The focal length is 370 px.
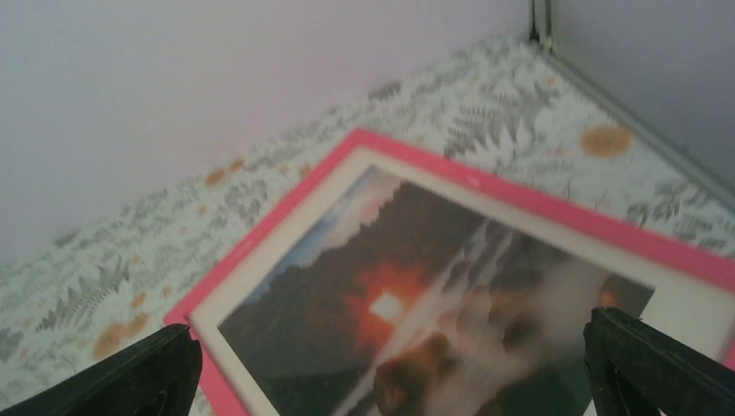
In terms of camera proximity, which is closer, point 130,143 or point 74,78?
point 74,78

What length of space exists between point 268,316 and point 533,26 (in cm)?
54.2

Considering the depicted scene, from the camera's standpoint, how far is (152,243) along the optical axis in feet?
1.782

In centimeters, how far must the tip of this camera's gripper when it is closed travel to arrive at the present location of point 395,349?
23.8

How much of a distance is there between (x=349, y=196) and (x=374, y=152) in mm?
70

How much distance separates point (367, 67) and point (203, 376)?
1.472ft

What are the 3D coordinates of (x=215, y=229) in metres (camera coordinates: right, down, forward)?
(-0.211, 0.024, 0.510)

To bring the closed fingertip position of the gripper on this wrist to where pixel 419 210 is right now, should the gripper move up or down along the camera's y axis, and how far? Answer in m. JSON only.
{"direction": "up", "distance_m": 0.035}

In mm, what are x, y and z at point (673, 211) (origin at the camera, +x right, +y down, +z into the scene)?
(252, 0, 304)

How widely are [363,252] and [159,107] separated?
1.223ft

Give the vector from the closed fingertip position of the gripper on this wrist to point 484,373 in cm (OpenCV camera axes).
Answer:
(8.6, 8.8, 18.5)

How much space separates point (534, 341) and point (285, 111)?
461 millimetres

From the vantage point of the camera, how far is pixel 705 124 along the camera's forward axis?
0.326m

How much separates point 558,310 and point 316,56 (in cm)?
43.6

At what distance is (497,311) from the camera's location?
305 mm

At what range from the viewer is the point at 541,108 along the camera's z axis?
427mm

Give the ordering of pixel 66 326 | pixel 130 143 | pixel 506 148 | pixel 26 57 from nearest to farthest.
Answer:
pixel 506 148 < pixel 26 57 < pixel 66 326 < pixel 130 143

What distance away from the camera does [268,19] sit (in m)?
0.471

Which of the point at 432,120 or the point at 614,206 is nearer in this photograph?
the point at 614,206

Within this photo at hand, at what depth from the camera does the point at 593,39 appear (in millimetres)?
436

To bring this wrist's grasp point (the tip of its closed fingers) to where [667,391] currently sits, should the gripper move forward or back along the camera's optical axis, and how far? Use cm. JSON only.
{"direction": "back", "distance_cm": 2.8}

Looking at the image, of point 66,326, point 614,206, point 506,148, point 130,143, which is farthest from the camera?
point 130,143

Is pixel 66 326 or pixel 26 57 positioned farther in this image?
pixel 66 326

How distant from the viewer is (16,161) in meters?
0.537

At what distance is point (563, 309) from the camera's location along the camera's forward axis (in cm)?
28.6

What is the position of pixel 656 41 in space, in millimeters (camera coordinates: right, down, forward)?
(272, -161, 349)

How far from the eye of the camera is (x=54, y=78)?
18.38 inches
